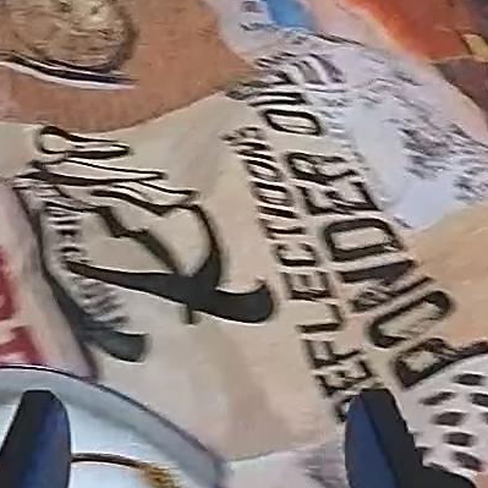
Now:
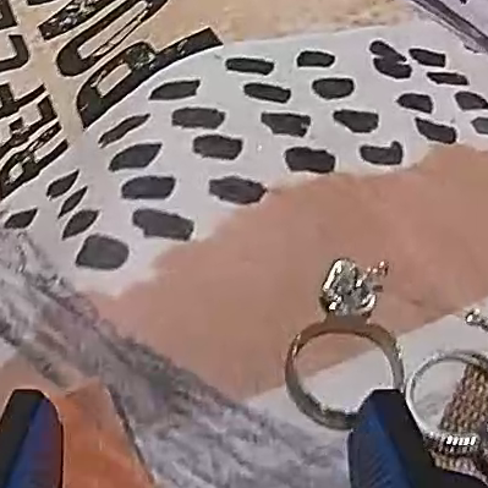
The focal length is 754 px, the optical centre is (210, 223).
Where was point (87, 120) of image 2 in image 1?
[404, 385]
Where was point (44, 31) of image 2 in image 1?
[354, 306]
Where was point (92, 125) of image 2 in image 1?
[410, 390]
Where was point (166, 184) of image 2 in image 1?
[469, 438]
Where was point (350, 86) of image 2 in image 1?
out of view
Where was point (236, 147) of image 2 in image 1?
out of view
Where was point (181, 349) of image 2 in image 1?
out of view
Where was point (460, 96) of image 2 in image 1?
out of view
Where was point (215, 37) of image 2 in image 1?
out of view
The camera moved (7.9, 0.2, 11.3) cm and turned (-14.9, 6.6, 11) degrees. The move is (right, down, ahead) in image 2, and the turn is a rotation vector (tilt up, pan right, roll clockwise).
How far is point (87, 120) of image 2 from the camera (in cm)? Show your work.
Match in image 1: (404, 385)
Lens distortion: too large to triangulate
Estimated depth ≈ 18.9 cm
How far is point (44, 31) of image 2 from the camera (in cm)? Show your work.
Match in image 1: (354, 306)
Lens distortion: too large to triangulate
Estimated depth ≈ 23.8 cm
